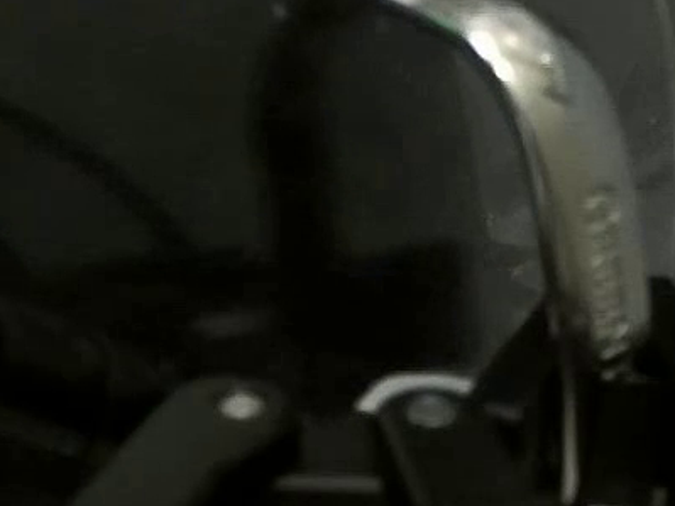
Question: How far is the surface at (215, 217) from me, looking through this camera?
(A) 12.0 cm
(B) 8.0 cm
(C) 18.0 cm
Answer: C

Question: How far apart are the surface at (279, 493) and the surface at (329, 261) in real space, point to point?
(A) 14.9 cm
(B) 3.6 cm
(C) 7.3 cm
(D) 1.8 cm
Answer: C

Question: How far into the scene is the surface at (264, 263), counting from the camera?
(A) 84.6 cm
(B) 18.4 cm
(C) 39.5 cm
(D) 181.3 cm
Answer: B

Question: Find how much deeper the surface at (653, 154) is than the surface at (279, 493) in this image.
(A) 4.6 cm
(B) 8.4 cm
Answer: B

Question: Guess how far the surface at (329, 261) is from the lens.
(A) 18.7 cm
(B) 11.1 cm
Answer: A

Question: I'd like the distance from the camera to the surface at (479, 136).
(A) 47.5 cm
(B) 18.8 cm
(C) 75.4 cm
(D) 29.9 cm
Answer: B

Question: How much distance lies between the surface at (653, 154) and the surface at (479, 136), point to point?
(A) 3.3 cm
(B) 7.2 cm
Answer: A

